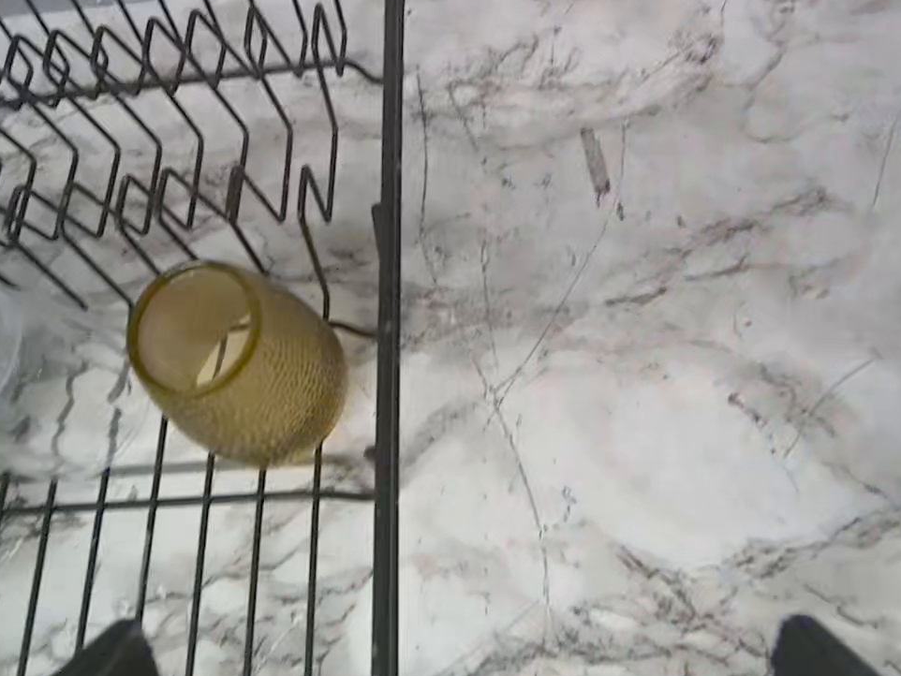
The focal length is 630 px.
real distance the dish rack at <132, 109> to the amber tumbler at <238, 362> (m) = 0.28
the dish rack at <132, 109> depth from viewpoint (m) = 0.41
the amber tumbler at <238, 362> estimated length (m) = 0.09
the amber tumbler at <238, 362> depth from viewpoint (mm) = 217
